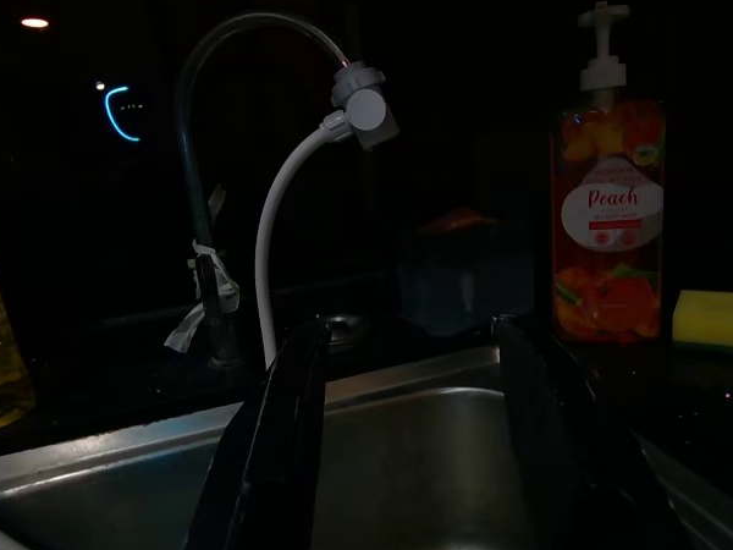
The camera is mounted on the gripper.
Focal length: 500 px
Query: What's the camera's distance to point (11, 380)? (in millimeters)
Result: 445 millimeters
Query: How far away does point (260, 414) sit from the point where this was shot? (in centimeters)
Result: 7.5 centimeters
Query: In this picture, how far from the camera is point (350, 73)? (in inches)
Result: 14.9 inches
